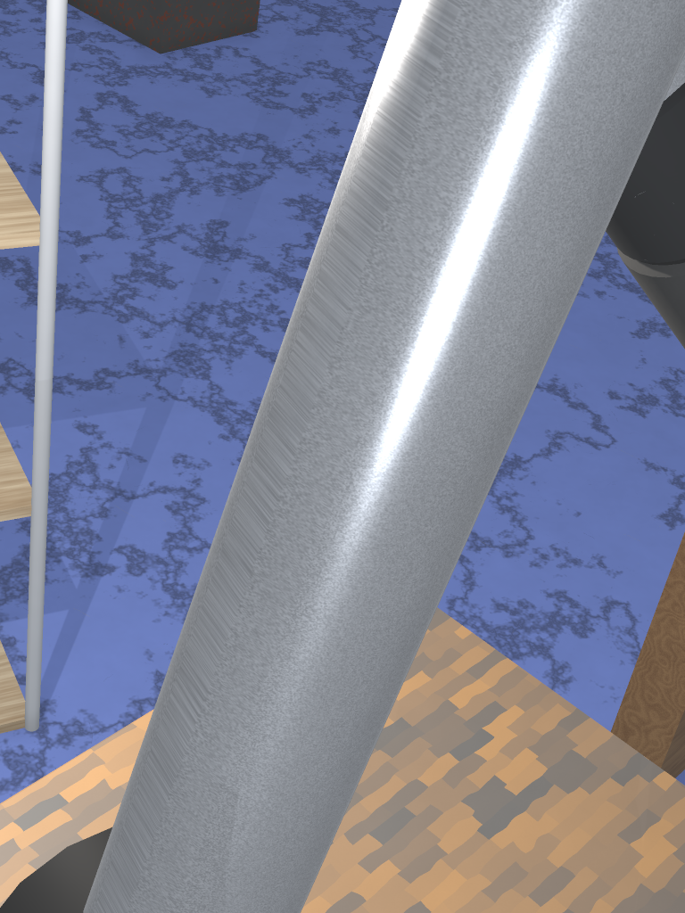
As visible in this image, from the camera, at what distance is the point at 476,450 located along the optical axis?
0.343m

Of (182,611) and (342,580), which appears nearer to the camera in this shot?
(342,580)

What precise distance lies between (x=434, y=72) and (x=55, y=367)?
6.635 feet

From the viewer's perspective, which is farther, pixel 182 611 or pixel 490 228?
pixel 182 611

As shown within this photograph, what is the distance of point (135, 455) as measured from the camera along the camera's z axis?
212.9 cm

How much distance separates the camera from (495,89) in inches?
11.74

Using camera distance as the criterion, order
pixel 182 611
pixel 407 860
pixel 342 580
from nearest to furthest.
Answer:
pixel 342 580, pixel 407 860, pixel 182 611

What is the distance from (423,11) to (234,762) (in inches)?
7.55

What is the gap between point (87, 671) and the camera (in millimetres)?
1778

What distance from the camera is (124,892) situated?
1.373ft

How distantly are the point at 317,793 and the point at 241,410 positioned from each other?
1.877m

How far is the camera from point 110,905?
42.6cm

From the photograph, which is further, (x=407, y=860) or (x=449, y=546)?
(x=407, y=860)

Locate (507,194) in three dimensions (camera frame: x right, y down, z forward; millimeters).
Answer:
(34, -54, 308)

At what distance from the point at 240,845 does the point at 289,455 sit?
11.4cm

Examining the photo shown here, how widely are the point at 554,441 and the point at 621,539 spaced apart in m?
0.236

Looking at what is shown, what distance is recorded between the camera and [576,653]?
193.3 cm

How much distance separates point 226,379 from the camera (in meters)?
2.317

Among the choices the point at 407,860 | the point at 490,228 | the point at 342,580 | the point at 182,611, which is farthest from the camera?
the point at 182,611

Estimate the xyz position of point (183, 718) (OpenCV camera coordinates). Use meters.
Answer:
(-0.042, 0.069, 0.390)

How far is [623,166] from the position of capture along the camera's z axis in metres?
0.317

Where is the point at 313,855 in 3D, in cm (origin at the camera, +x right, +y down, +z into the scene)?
(-0.8, 11.0, 41.0)

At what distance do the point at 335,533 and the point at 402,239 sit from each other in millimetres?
73
